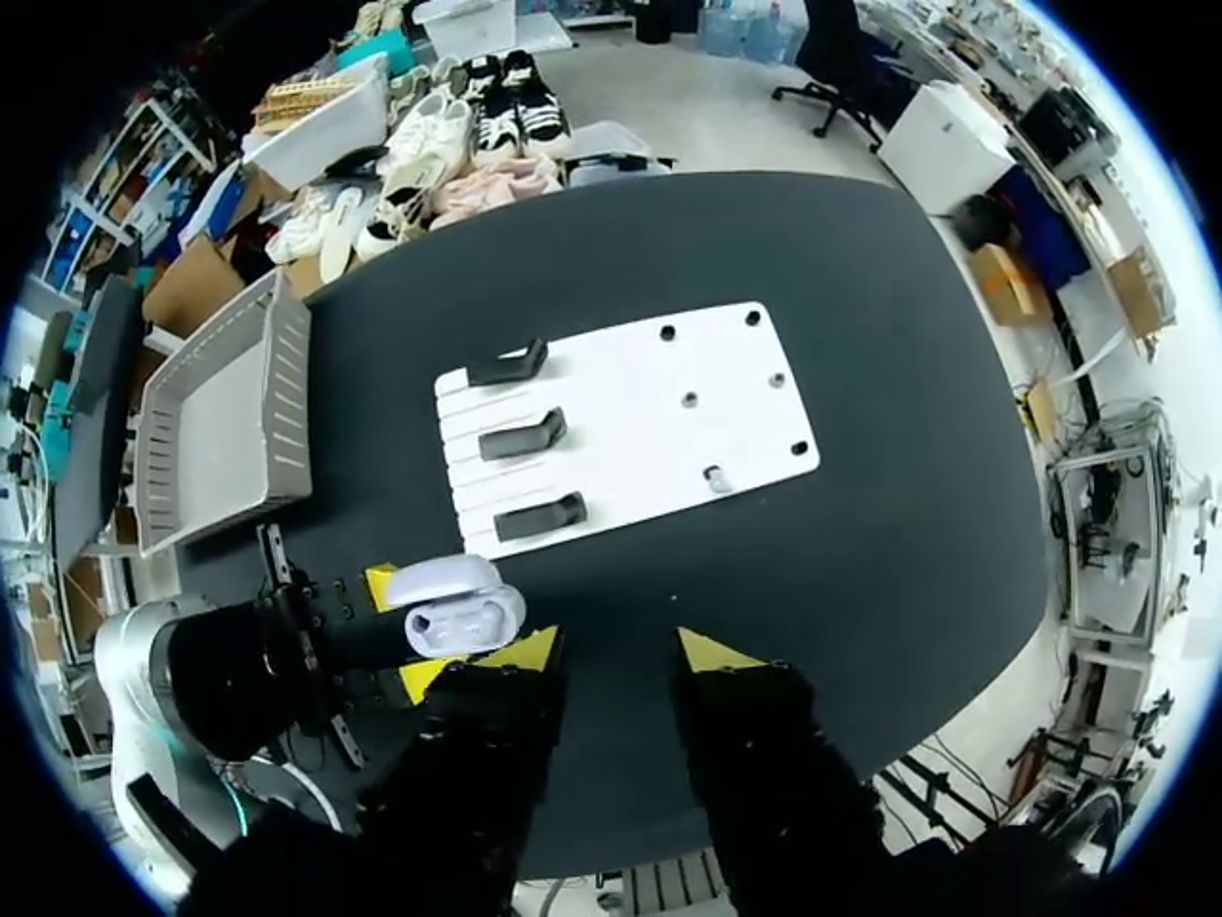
For a two-finger grasp, how wide is the white board?
A: 16 centimeters
B: 8 centimeters
A

